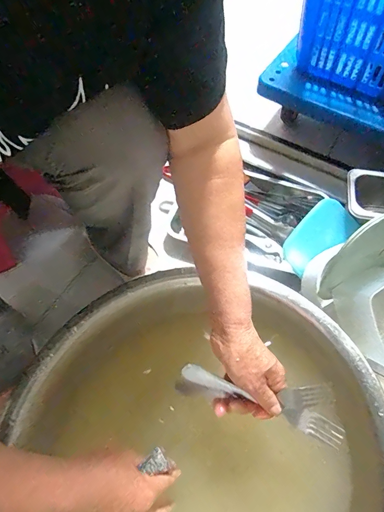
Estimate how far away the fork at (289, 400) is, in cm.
38.9
